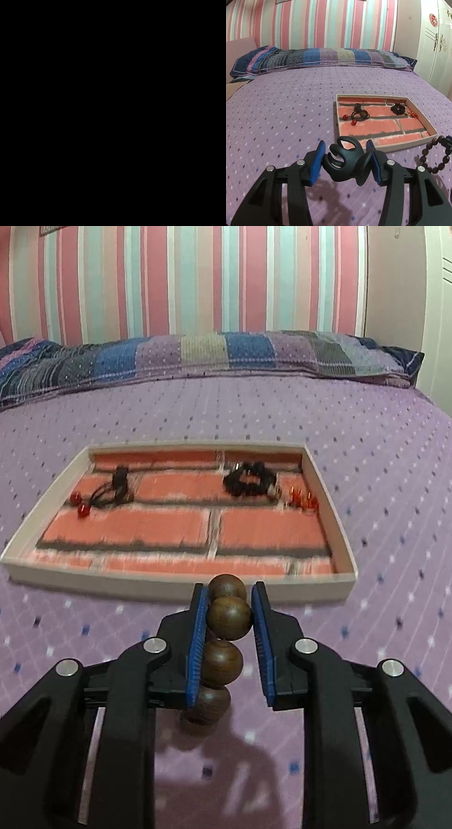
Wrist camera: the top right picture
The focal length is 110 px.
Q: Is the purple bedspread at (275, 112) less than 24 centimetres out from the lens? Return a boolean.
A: False
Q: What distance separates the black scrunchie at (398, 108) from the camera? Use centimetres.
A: Approximately 37.8 centimetres.
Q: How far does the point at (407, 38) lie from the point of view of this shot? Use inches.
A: Approximately 39.0 inches.
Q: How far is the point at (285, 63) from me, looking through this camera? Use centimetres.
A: Approximately 84.4 centimetres.
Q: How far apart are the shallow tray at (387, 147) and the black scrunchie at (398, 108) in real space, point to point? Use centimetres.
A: Approximately 21.7 centimetres.
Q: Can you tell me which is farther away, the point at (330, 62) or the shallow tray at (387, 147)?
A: The point at (330, 62).
